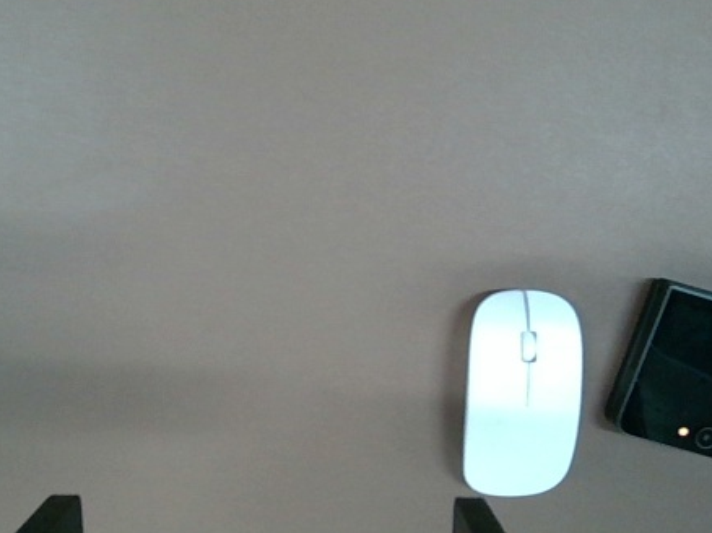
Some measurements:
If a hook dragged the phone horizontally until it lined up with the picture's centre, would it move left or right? left
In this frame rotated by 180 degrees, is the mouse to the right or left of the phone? right
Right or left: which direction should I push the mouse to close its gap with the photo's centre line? left
